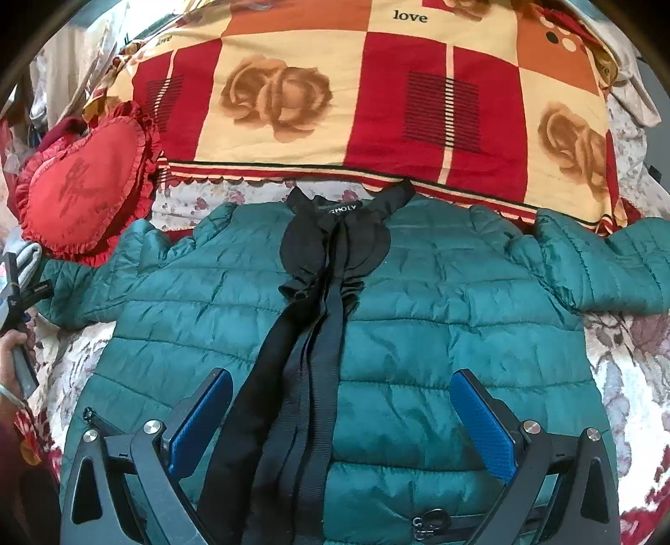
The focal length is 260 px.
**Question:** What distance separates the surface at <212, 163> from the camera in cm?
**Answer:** 35.7cm

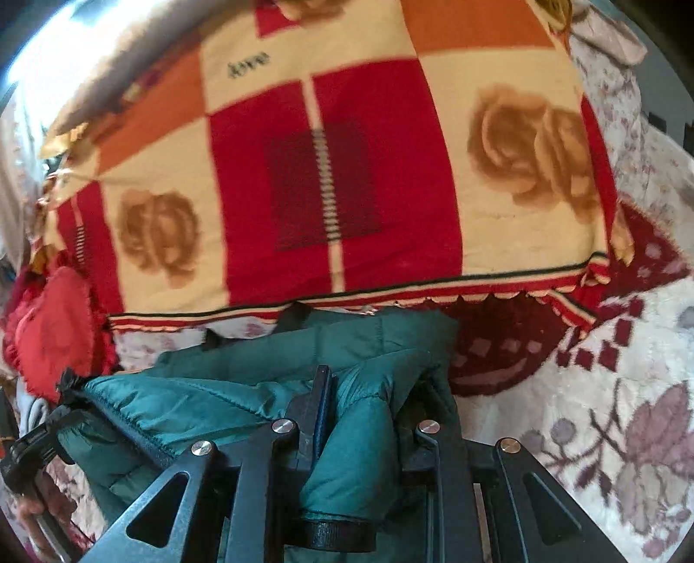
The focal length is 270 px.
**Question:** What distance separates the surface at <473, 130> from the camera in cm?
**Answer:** 21.6cm

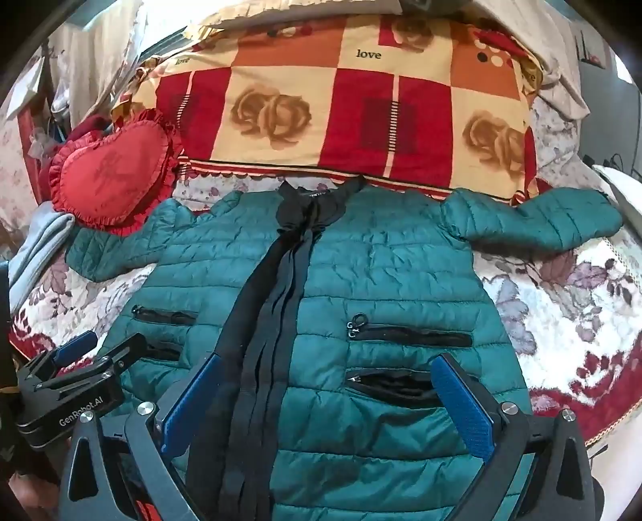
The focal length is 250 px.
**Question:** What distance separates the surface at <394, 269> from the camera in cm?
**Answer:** 25.5cm

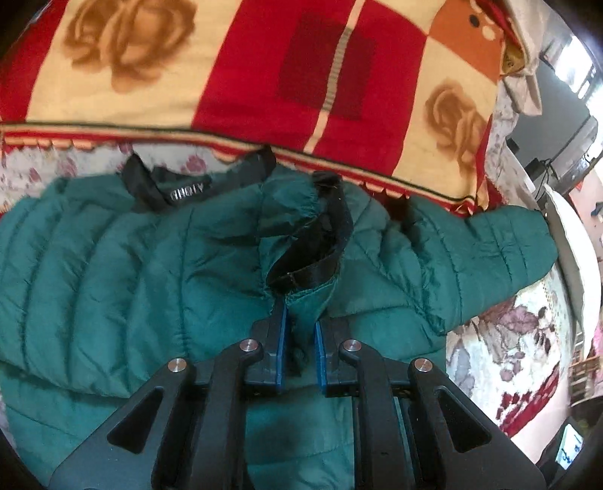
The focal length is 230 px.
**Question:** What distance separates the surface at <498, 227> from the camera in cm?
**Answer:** 27.8cm

